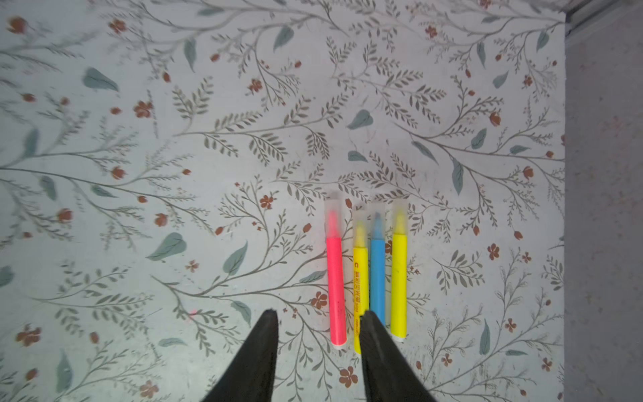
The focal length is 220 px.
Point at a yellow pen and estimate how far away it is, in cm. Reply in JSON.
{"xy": [398, 275], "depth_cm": 22.8}
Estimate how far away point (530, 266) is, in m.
0.267
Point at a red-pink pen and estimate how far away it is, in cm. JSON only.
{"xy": [331, 205], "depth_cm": 23.4}
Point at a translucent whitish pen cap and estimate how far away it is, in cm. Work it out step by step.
Pixel: (400, 204)
Edge pixels: (399, 233), (400, 199)
Span in pixels = √((400 - 399)² + (233 - 199)²) = 34 px
Physical span ≈ 3.5 cm
Distance = focal length · physical span / span in pixels = 220 · 3.5 / 34 = 22.6 cm
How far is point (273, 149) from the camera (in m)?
0.231
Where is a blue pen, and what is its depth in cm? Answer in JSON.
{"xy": [378, 212], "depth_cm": 23.4}
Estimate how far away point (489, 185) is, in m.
0.268
